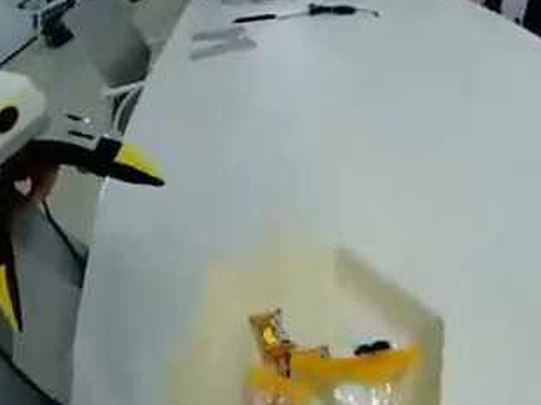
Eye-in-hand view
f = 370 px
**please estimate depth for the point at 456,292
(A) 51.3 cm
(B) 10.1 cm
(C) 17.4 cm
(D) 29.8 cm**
D

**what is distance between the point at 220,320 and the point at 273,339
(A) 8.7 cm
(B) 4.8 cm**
B

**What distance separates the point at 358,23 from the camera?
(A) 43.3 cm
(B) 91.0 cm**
B

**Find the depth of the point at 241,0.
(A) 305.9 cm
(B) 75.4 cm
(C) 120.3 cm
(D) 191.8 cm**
C

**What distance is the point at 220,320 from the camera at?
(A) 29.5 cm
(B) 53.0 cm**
A

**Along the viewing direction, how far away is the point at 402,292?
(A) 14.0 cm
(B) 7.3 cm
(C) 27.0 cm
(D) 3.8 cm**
C

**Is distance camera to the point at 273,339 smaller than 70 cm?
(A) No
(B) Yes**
B

